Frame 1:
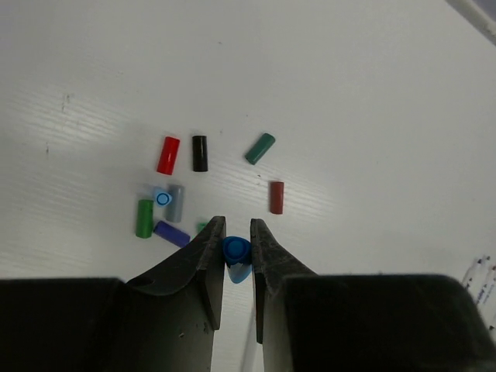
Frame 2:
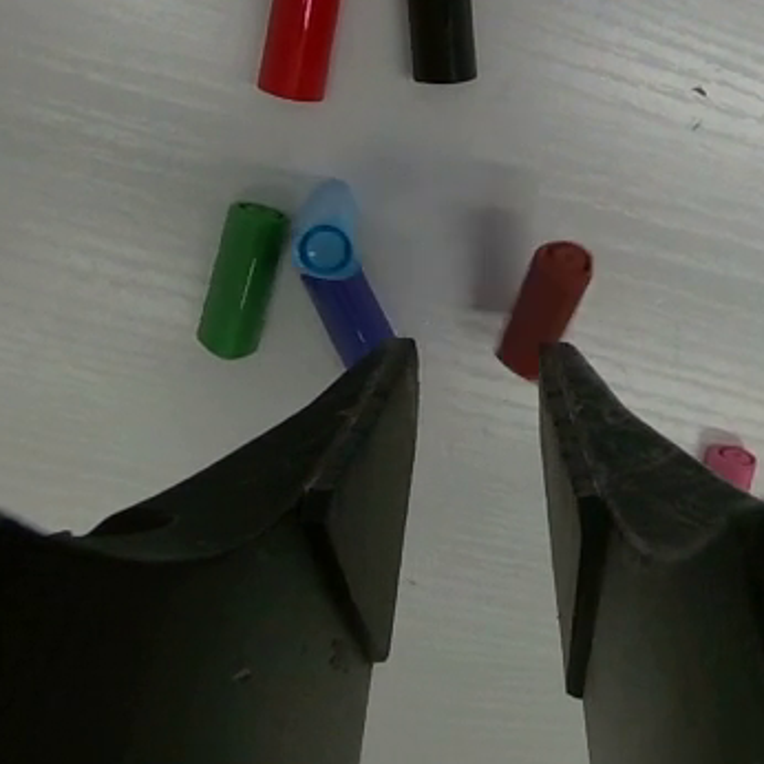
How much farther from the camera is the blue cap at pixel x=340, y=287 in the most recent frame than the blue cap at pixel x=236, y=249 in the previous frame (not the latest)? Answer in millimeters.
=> 55 millimetres
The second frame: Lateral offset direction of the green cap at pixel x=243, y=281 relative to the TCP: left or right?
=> Left
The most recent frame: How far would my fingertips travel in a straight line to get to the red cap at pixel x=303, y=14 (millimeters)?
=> 70 millimetres
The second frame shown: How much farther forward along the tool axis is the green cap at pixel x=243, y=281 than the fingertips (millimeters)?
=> 23 millimetres
